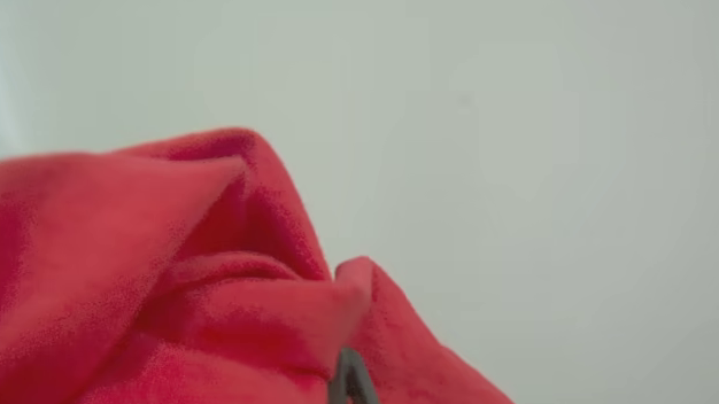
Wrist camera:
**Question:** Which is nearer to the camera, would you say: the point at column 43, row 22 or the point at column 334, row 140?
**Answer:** point at column 334, row 140

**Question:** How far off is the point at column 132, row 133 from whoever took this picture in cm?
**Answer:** 73.3

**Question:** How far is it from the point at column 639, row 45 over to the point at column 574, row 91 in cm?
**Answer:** 5.2

